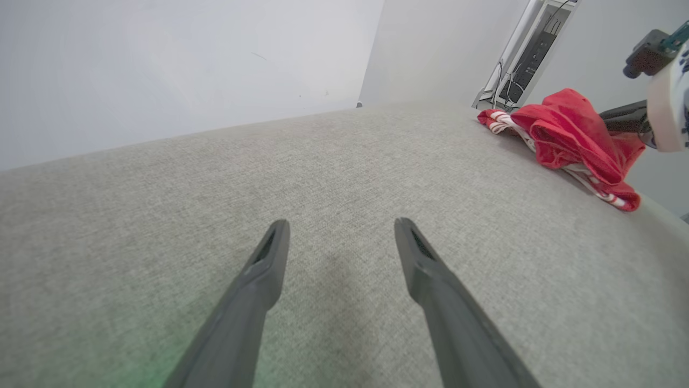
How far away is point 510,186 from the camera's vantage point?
230 mm

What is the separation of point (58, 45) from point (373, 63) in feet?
1.772

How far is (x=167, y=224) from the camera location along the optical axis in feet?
0.407

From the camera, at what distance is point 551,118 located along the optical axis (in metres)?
0.300

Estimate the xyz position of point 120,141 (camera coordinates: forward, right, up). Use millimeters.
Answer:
(327, -282, 58)

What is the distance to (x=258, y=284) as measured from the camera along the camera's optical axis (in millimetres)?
72

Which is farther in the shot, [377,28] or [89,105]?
[377,28]

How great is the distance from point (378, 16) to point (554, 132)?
394 mm

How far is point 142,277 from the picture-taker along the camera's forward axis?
102 millimetres

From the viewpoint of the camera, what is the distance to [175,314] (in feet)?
0.306

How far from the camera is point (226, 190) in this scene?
5.92 inches

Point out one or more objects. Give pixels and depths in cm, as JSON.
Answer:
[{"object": "garment", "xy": [571, 129], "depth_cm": 28.6}]

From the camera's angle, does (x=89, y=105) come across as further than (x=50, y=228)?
Yes

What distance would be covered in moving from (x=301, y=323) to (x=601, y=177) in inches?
13.43

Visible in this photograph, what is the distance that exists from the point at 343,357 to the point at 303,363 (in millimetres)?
14

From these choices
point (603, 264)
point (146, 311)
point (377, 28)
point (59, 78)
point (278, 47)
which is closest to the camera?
point (146, 311)

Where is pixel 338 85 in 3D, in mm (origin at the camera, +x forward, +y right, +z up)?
(549, -8, 212)

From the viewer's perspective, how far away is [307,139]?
0.721 ft
